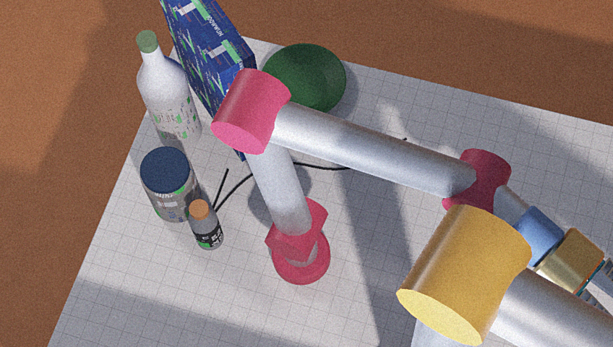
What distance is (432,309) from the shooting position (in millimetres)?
942

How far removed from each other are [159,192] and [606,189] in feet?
2.379

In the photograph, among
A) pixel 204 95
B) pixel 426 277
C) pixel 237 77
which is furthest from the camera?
pixel 204 95

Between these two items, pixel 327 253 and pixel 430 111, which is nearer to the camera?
pixel 327 253

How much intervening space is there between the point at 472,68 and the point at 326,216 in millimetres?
1070

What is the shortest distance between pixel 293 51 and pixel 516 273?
95.2cm

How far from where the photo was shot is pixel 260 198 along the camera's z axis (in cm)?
172.9

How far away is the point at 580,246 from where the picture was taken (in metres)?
1.361

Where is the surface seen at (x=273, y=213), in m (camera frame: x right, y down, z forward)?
(-0.046, 0.056, 1.459)

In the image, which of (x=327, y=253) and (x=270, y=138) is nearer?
(x=270, y=138)

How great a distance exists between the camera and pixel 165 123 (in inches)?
66.21

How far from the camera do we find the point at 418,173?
1.328 metres

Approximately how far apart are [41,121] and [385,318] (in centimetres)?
122.2

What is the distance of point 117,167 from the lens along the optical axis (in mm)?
2453

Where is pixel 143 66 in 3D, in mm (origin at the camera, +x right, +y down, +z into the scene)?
(-248, -162, 1578)

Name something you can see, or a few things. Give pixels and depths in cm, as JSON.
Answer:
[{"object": "jar", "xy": [170, 183], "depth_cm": 160.4}, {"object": "box", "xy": [207, 49], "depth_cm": 150.5}]

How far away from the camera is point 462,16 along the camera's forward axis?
257.2 cm

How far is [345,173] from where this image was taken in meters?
1.739
